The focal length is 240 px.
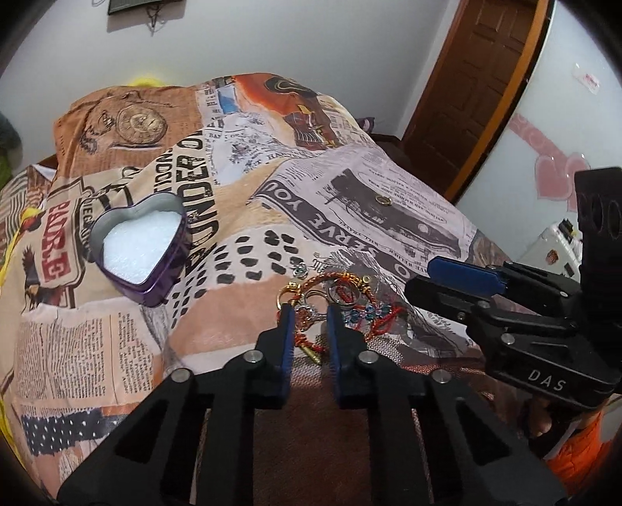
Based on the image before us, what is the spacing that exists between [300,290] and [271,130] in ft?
1.137

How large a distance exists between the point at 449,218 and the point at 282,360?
0.293 meters

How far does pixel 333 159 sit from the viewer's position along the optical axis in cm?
31.7

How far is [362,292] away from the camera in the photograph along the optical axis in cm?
15.9

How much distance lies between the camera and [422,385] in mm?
64

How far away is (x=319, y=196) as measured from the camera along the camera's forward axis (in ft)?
0.772

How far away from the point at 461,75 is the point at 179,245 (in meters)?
2.129

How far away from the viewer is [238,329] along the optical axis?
0.419 feet

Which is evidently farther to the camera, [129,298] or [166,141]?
[166,141]

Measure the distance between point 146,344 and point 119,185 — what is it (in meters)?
0.263

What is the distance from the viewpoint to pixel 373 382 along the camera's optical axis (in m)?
0.067

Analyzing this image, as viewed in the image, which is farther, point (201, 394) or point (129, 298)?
point (129, 298)

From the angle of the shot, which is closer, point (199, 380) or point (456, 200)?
point (199, 380)

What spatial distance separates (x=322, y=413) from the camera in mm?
95

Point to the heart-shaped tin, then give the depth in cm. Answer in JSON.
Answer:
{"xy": [142, 249], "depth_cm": 16.6}

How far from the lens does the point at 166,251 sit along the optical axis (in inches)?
6.26

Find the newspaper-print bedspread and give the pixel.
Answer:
(117, 350)

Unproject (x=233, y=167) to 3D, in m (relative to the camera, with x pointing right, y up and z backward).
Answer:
(-0.097, 0.104, -0.275)

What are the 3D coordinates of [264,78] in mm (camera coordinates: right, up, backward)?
(-145, 530, -585)
